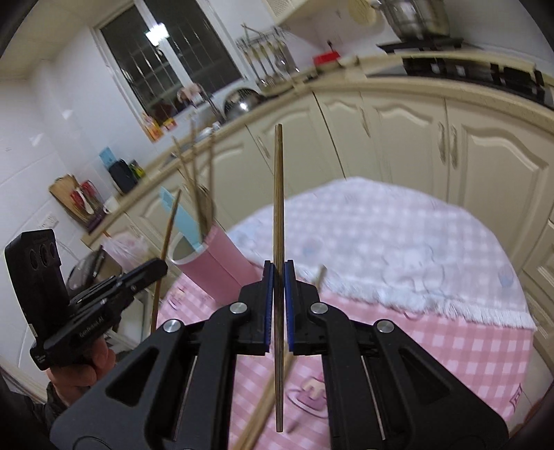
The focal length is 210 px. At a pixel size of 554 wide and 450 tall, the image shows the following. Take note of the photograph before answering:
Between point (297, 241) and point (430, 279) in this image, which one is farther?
point (297, 241)

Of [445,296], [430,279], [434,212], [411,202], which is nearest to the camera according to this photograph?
[445,296]

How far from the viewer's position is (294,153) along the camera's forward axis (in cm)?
122.1

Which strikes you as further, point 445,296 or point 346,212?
point 346,212

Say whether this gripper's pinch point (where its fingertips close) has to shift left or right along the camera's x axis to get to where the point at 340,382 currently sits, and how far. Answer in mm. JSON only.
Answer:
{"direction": "right", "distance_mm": 16}

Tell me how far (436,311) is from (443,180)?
640mm

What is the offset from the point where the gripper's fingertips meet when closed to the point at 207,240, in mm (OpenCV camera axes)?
(-85, -4, 112)

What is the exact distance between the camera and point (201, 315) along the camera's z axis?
0.298m

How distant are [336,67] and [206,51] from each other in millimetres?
1026

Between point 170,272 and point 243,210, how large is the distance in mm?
688

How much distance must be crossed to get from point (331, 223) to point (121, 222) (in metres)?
1.239

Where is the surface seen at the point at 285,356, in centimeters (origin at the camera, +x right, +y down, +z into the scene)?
(0.7, 15.8, 19.9)

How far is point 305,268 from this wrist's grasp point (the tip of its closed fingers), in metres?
0.164

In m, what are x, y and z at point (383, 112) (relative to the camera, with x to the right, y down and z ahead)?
(0.407, -0.394, 0.695)

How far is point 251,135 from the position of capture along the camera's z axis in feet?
3.572

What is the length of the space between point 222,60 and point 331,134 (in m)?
1.082

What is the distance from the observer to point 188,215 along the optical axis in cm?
29.0

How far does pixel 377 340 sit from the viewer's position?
0.062 metres

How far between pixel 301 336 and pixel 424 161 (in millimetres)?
810

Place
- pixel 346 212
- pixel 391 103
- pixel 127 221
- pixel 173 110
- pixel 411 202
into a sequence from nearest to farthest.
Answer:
pixel 411 202 → pixel 346 212 → pixel 391 103 → pixel 127 221 → pixel 173 110

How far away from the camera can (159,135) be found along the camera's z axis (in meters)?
1.406

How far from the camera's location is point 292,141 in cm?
118.2

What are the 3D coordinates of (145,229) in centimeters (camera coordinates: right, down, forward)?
(-80.4, 9.8, 111.0)

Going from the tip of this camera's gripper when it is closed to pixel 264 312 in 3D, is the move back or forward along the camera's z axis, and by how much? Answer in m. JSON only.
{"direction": "back", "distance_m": 0.050}

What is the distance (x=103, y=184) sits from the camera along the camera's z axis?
1203 mm

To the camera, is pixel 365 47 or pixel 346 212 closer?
pixel 346 212

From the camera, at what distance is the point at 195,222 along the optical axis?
0.955 ft
